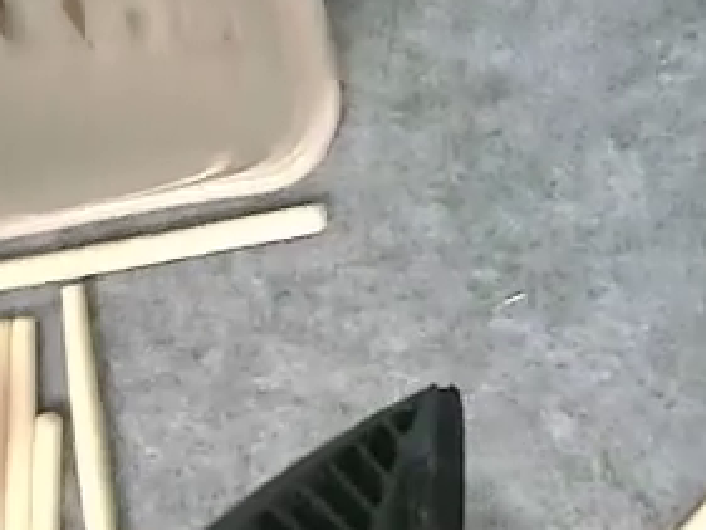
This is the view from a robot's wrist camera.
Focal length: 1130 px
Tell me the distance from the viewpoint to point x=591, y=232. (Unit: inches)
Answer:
Approx. 8.4 inches
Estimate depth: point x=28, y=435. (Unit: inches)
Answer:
Approx. 9.7 inches
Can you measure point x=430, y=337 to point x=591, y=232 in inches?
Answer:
Approx. 1.5 inches
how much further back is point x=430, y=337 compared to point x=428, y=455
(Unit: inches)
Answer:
Approx. 4.3 inches
